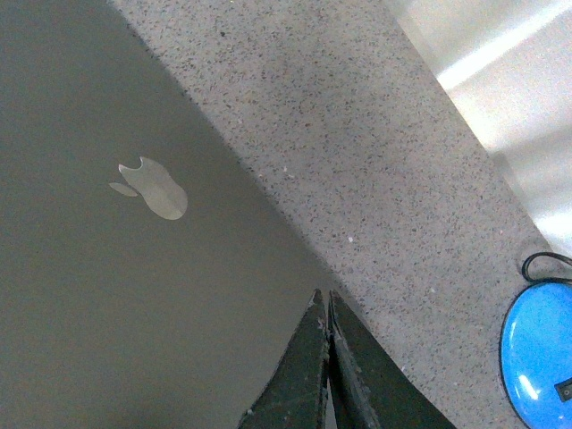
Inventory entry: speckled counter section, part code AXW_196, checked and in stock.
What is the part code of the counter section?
AXW_196
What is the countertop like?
It is a grey, speckled surface that looks like stone.
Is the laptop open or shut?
The grey device with the logo appears to be shut.
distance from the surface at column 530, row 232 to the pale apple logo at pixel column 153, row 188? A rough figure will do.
34 cm
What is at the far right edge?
A round blue object with a black cord
